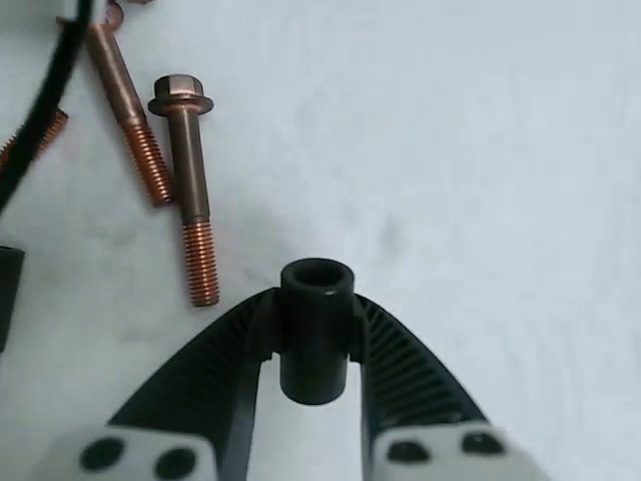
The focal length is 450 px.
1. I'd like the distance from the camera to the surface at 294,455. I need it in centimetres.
15.3 centimetres
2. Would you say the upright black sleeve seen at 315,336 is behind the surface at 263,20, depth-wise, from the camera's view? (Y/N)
N
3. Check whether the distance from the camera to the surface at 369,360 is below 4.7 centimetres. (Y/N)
N
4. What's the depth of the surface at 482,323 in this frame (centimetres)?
15.7 centimetres
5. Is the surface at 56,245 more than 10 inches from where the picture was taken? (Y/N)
N
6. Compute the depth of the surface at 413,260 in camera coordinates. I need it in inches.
6.2 inches
